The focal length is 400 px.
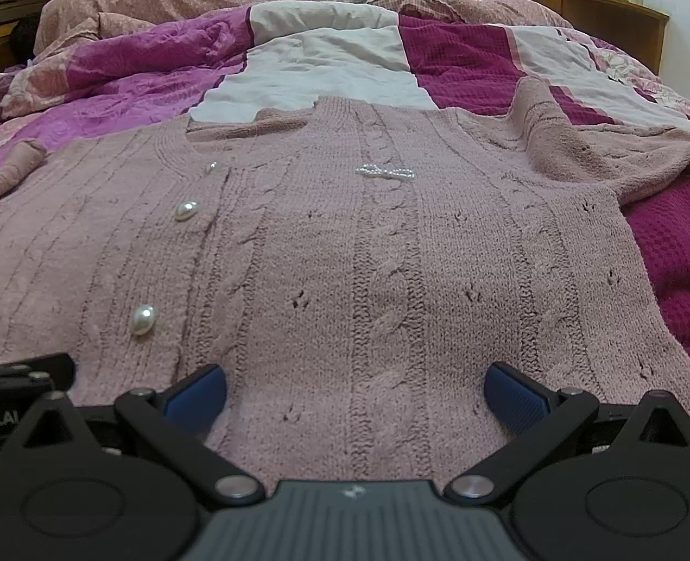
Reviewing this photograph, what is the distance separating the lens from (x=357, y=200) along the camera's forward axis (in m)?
0.208

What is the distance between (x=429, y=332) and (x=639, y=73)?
0.888 m

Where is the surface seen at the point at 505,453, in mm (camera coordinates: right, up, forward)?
(28, -31, 63)

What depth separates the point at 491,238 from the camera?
0.180 meters

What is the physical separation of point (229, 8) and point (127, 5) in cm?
46.3

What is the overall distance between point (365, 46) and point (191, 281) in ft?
1.828

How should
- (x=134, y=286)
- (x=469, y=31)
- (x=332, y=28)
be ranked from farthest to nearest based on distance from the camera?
(x=332, y=28)
(x=469, y=31)
(x=134, y=286)

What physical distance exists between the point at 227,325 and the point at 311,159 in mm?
155

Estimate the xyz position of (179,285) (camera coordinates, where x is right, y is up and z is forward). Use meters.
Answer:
(-0.072, -0.003, 0.166)

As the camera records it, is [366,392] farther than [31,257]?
No

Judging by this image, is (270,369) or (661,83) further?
(661,83)

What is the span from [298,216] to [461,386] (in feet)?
0.362

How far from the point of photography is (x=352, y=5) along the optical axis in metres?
0.646

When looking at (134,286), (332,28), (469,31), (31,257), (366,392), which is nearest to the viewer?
(366,392)

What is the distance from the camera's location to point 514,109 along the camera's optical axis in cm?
30.5

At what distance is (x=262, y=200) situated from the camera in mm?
210

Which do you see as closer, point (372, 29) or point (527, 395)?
point (527, 395)

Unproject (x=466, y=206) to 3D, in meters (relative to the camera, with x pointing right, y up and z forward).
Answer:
(0.064, 0.039, 0.203)

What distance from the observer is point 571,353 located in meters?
0.136

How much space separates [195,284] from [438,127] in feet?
0.812

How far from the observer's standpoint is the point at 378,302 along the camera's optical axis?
0.518 ft

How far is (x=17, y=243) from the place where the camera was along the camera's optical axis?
7.96 inches

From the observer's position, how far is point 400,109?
0.350 metres
